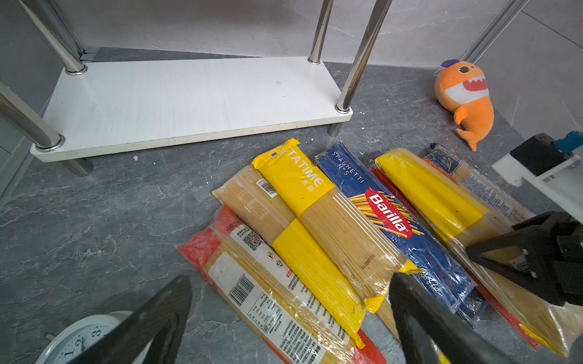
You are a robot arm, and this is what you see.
<question>Is the red-ended pack seen at [252, 283] sitting left or right of the fingertips?</question>
<answer>left</answer>
<question>From where this photo was taken, how far away is the red-ended pack seen at [252, 283]? (Unit: mm) Number only.</question>
<answer>256</answer>
